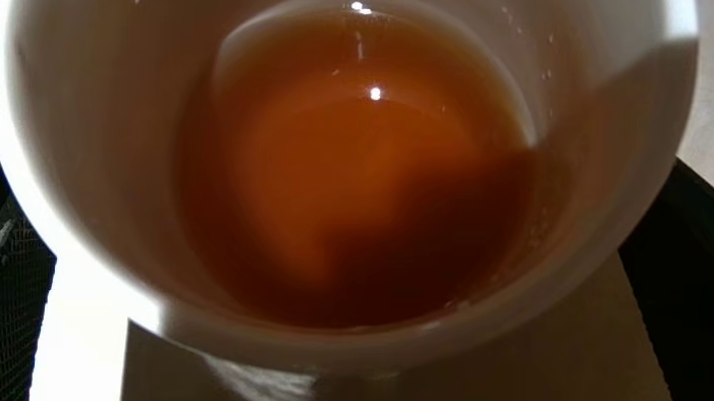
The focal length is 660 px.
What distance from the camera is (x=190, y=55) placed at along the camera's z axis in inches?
4.22

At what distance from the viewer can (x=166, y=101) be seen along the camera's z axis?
0.106 meters

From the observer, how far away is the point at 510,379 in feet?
0.515

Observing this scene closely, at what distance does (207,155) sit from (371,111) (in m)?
0.033

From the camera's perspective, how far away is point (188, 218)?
0.115 meters

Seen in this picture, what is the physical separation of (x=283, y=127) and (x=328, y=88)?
0.012 metres

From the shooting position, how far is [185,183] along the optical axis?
11.5 centimetres

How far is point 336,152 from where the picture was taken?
0.127 m

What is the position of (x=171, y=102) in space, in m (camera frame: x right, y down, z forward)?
(-0.032, -0.017, 0.108)

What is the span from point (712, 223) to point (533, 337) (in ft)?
0.252

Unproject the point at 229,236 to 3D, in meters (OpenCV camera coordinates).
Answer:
(-0.024, 0.007, 0.121)

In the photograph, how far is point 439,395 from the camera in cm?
15.7

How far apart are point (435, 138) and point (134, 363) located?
96 millimetres

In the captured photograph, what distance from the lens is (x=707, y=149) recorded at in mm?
167

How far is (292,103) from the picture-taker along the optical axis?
0.126 metres

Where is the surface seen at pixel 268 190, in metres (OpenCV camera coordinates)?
(-0.018, -0.002, 0.126)
